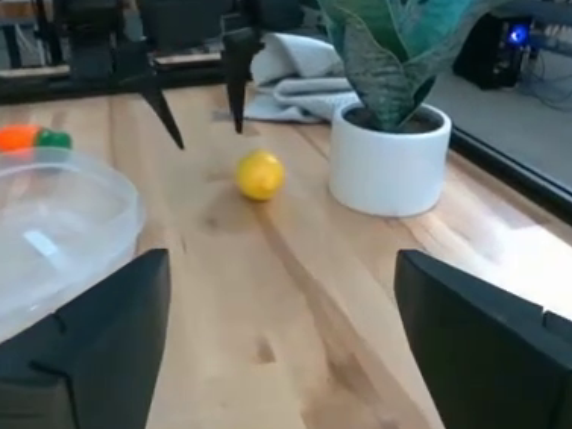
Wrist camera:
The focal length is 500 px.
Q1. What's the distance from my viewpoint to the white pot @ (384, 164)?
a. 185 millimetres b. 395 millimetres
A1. b. 395 millimetres

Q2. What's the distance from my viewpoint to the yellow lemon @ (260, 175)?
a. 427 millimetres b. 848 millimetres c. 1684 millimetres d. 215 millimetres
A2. a. 427 millimetres

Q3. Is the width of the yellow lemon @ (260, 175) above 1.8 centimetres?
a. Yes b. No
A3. a. Yes

